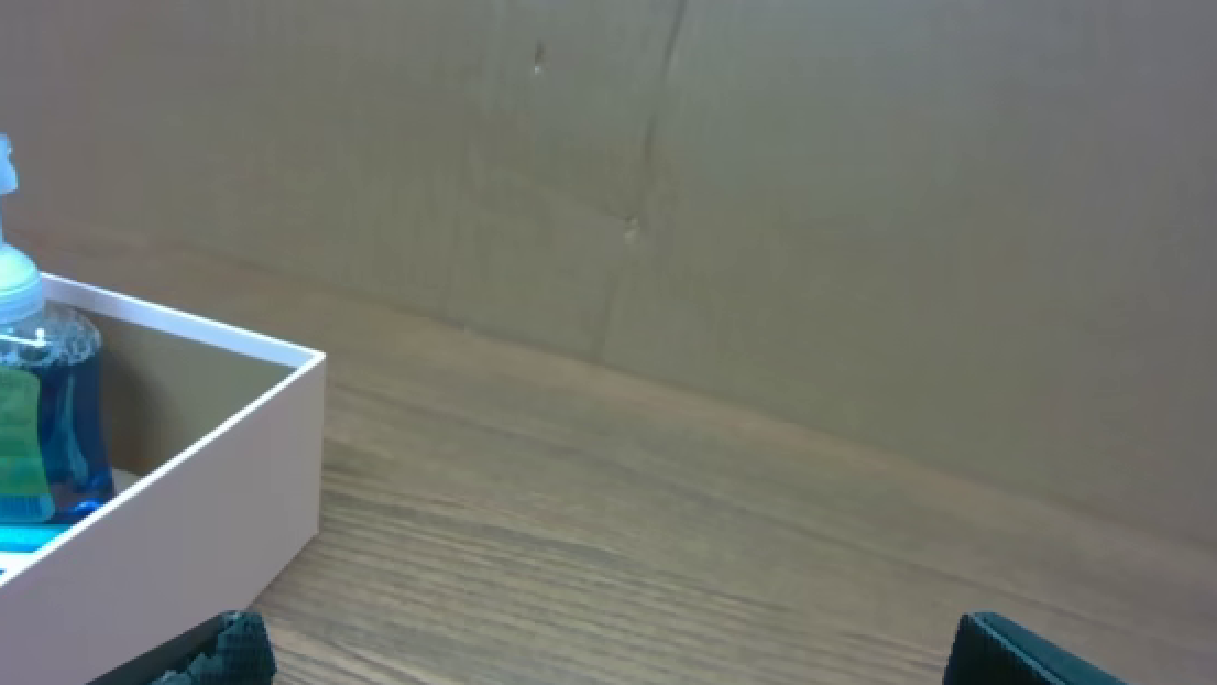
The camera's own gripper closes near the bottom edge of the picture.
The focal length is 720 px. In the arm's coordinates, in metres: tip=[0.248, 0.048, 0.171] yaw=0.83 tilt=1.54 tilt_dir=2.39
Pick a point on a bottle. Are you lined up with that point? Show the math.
Bottle: at (5, 463)
Where the gripper would land if lowered straight down: below the image
Gap right in the image ≈ -0.223 m
Gap up in the image ≈ 0.179 m
Image right, in the arm's axes = (cos(yaw), sin(yaw)) = (cos(0.83), sin(0.83)) = (0.675, 0.738)
Image up, in the arm's axes = (-sin(yaw), cos(yaw)) = (-0.738, 0.675)
Move = gap right * image right + gap up * image up = -0.223 * (0.675, 0.738) + 0.179 * (-0.738, 0.675) = (-0.283, -0.044) m
Target = tip + move = (0.248, 0.048) + (-0.283, -0.044) = (-0.035, 0.004) m
Distance to move = sqrt((-0.283)^2 + (-0.044)^2) = 0.286 m
Lined up (within 0.02 m)? 0.286 >= 0.02, so no
